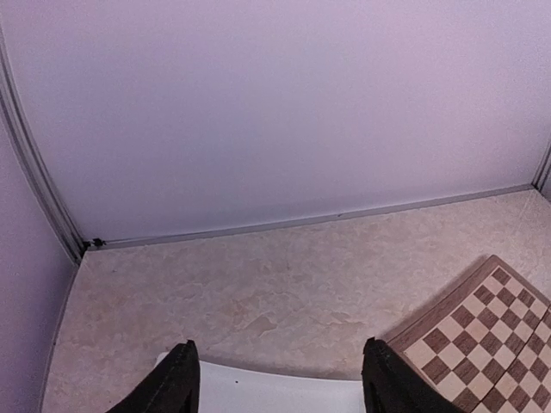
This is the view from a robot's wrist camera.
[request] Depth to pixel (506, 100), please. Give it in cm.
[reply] 49.5 cm
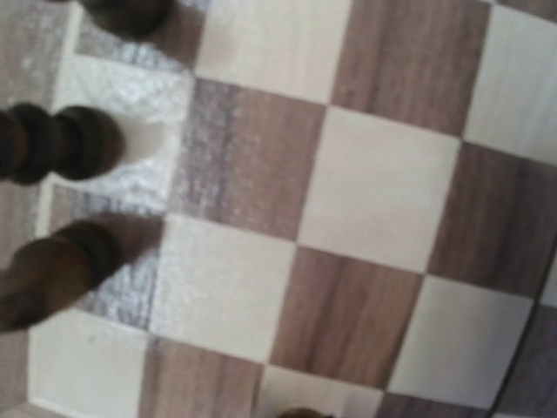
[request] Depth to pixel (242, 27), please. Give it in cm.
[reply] 9.0 cm
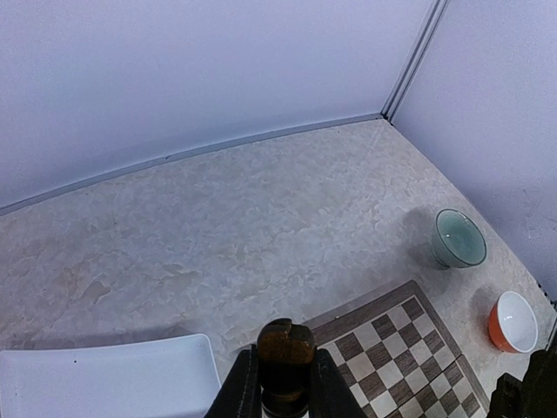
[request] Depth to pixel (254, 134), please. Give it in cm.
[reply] 64.4 cm
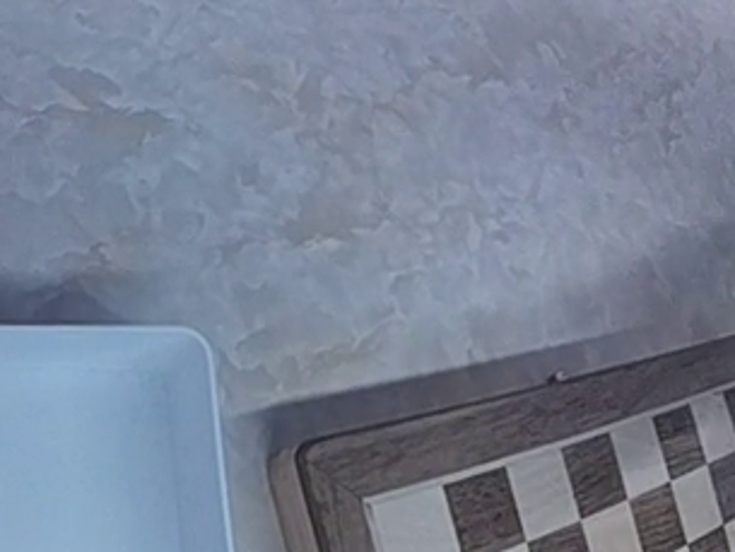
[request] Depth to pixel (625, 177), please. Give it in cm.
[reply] 45.5 cm
